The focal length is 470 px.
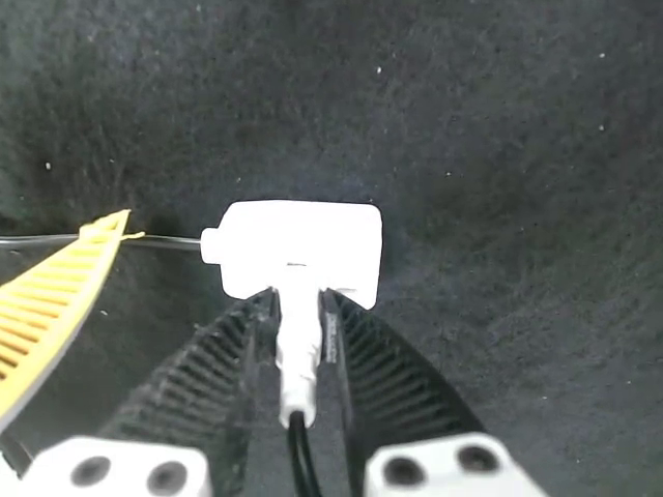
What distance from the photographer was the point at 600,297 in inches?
6.30

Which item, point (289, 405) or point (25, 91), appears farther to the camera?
point (25, 91)

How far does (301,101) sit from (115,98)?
0.052 metres

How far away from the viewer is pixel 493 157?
13.6 cm

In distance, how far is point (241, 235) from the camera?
140 millimetres

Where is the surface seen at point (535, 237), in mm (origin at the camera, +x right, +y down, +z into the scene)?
(66, -1, 149)

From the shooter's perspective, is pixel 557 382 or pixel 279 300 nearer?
pixel 279 300

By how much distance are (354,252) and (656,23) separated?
3.80 inches

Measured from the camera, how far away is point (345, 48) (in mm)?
122

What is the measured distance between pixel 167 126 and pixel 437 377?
0.328ft

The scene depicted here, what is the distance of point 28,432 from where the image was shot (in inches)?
8.55

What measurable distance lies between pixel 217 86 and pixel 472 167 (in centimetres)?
7.6

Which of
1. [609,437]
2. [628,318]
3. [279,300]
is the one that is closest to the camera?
[279,300]

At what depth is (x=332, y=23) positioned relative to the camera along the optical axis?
119mm

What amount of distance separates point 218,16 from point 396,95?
0.164 feet

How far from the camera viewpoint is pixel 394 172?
0.140 meters

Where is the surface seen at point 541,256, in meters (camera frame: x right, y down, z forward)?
(0.070, 0.005, 0.153)

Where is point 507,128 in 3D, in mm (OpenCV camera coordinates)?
(51, -31, 132)

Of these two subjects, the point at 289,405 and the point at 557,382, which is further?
the point at 557,382

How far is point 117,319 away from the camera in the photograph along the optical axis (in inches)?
7.00

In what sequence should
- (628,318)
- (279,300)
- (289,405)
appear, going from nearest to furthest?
(289,405) < (279,300) < (628,318)

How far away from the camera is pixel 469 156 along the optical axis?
13.6cm
